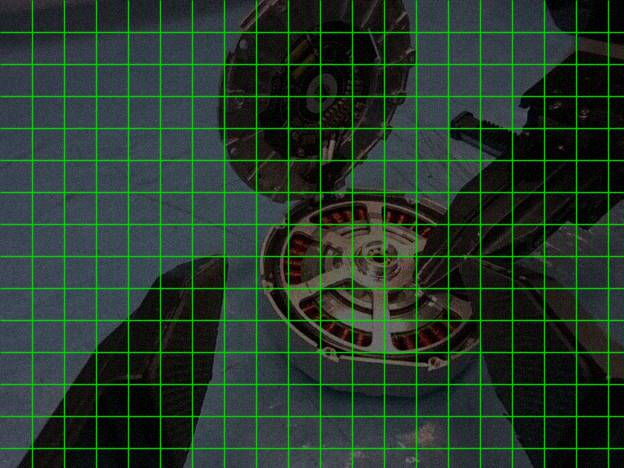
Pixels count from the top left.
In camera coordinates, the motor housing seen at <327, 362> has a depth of 12.3 cm.
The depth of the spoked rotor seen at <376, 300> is 13.6 cm.
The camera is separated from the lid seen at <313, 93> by 14.2 cm.
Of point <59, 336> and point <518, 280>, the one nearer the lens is point <518, 280>.
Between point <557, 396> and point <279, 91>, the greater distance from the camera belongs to point <279, 91>.
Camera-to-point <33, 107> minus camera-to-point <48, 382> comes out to 14.2 cm.
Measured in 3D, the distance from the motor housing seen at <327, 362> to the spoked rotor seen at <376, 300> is 2.8 cm.
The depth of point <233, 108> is 11.9 cm.
